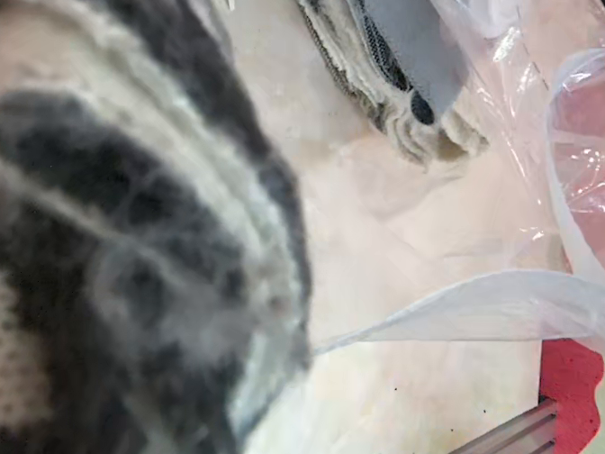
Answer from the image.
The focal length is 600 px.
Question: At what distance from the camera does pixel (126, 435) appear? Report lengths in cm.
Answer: 6.0

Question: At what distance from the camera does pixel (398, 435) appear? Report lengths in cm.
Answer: 55.4

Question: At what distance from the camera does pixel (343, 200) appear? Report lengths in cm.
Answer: 44.9

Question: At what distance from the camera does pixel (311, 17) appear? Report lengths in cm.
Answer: 37.4

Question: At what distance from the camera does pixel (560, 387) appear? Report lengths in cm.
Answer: 86.2

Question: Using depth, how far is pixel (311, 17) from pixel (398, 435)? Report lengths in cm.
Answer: 33.3

